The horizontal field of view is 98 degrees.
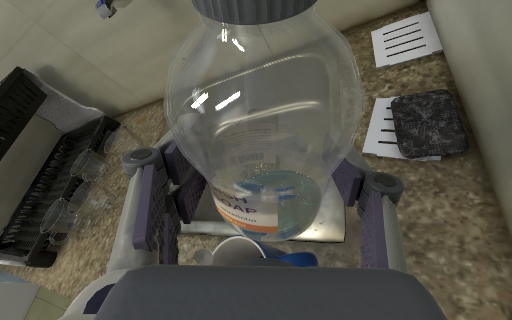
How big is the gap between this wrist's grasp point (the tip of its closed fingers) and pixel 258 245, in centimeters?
12.7

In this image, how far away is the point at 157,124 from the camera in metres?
0.657

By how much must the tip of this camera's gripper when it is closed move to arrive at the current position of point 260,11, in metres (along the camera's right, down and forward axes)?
(-0.004, -0.027, -0.089)

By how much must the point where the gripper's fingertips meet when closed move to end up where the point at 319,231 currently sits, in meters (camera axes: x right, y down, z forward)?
(0.078, 0.096, 0.160)

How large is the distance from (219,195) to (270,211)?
0.099 ft

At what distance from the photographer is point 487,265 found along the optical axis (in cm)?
20.7

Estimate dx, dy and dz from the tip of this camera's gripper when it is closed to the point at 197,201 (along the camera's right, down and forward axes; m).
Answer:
(-0.039, 0.026, -0.004)

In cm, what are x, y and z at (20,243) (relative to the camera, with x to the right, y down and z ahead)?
(-72.1, 25.6, 68.2)

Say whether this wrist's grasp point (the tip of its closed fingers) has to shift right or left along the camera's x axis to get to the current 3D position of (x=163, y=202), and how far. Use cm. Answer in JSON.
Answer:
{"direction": "left", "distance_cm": 4.3}

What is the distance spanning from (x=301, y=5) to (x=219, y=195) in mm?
101

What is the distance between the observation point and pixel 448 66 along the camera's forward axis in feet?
1.023

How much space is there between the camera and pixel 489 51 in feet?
0.667

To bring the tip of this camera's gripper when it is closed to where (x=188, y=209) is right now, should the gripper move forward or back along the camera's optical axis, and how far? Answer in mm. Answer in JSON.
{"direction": "back", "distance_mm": 18}

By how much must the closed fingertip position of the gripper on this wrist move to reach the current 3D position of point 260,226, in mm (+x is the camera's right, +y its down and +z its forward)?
(-2, 46, 15)

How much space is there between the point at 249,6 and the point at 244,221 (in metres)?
0.125

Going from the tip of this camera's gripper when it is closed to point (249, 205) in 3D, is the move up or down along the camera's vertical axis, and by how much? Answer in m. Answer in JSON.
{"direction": "down", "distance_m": 0.027}

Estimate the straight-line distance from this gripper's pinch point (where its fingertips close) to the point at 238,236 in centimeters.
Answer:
13.9

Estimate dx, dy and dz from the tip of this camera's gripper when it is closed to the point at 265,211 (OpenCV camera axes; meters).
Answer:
(0.000, 0.031, -0.008)

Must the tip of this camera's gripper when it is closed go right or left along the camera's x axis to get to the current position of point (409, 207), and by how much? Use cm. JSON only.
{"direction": "right", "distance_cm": 17.3}

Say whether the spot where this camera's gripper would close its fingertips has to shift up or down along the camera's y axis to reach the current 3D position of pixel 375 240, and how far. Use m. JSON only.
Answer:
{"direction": "down", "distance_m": 0.027}
